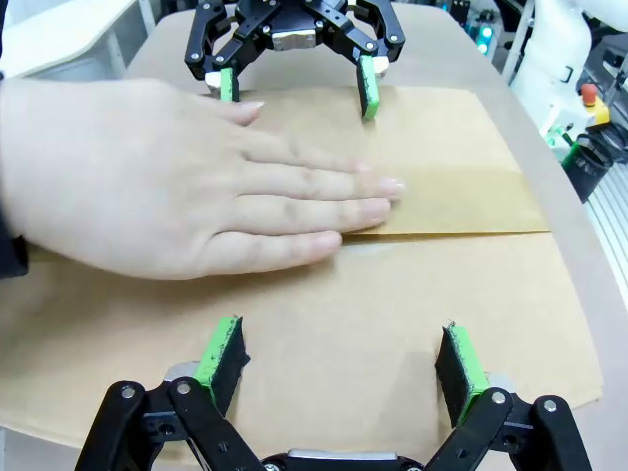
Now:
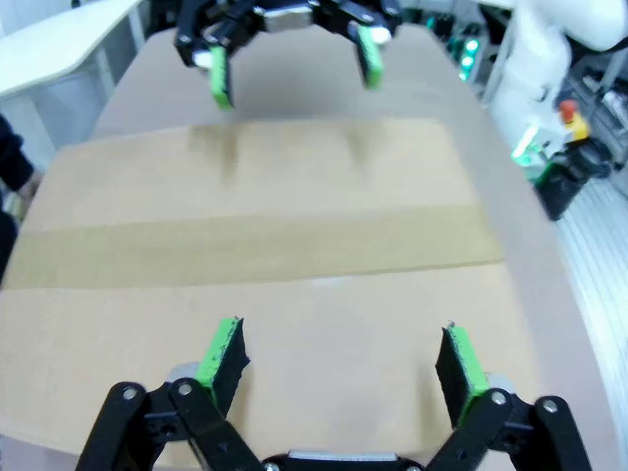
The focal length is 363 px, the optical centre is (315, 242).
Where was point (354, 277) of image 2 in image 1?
[392, 246]
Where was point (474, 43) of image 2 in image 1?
[488, 30]
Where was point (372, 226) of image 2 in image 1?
[409, 191]
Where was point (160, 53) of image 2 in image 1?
[172, 33]
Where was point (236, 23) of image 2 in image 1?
moved
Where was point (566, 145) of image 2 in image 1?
[589, 129]
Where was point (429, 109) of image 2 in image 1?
[453, 85]
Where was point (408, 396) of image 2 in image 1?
hidden
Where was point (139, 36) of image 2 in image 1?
[149, 20]
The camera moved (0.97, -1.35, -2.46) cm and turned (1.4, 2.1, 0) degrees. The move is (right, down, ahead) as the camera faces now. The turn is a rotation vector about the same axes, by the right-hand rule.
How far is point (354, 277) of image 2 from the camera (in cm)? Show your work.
Same point in image 1: (392, 246)
Lens distortion: small
Corrected for the turn = (392, 246) rotated by (-1.4, -2.1, 0) degrees = (378, 255)
Parallax in x = 378 − 354 = 24 px
Pixels from centre = 378 − 315 = 63 px
Depth = (focal length × move right − pixels from centre × move ahead) ÷ parallax = (363 × 0.97 − 63 × (-2.46)) ÷ 24 = (352.11 − (-154.98)) ÷ 24 = 507.09 ÷ 24 = 21.1 cm
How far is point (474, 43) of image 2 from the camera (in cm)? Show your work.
Same point in image 1: (488, 30)
Lens distortion: too large to triangulate
Depth ≈ 167.6 cm
